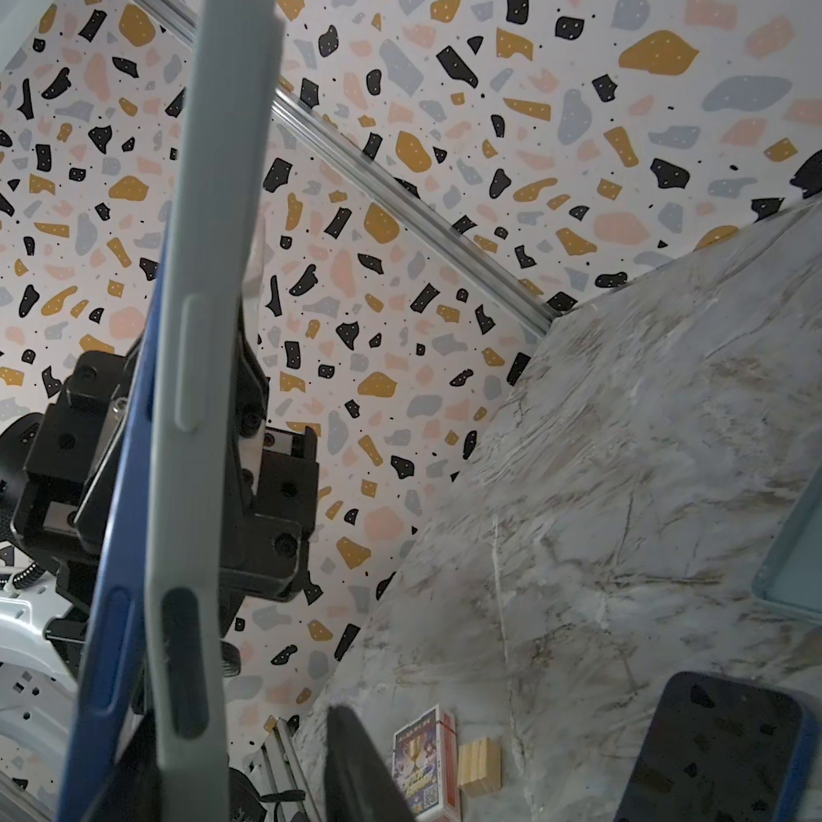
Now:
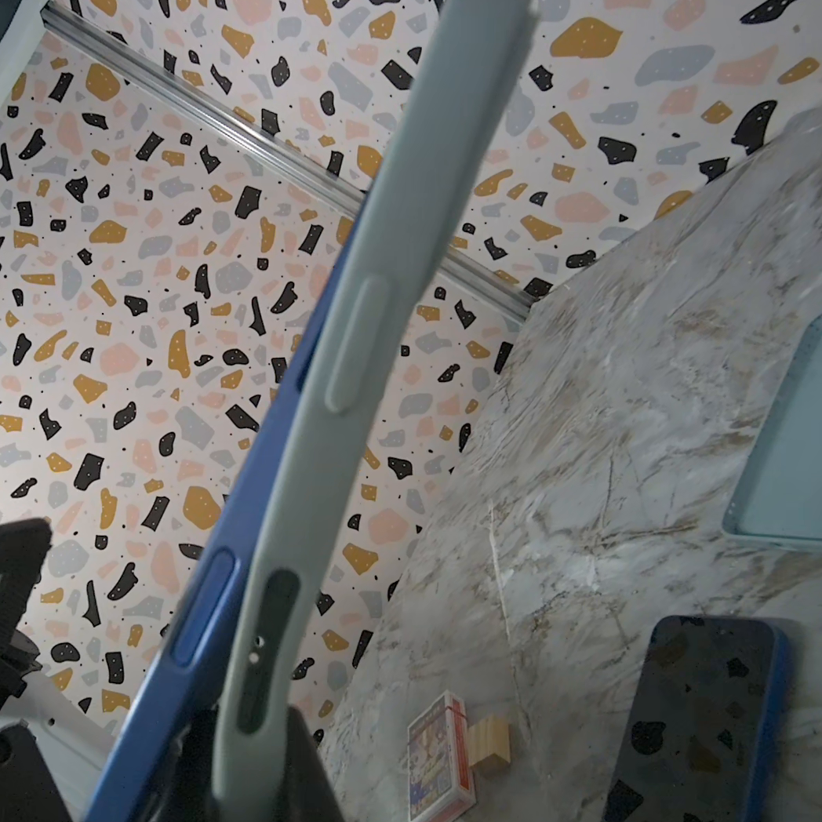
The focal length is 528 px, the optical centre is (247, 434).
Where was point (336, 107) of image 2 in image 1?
[383, 87]
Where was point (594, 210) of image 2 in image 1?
[634, 232]
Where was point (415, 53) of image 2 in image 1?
[475, 43]
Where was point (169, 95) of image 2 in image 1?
hidden
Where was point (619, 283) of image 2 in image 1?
[652, 313]
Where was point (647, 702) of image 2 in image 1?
[655, 754]
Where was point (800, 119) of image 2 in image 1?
out of view
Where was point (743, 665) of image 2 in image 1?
[772, 734]
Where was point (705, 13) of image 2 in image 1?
[790, 44]
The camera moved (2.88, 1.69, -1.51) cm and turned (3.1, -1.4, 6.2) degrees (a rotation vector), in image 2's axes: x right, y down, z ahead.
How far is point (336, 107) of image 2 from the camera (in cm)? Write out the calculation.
Same point in image 1: (383, 87)
Lens distortion: small, but non-square pixels can throw off triangulation
Depth ≈ 76.0 cm
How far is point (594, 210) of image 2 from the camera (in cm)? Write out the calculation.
Same point in image 1: (634, 232)
Lens distortion: small, but non-square pixels can throw off triangulation
Depth ≈ 67.3 cm
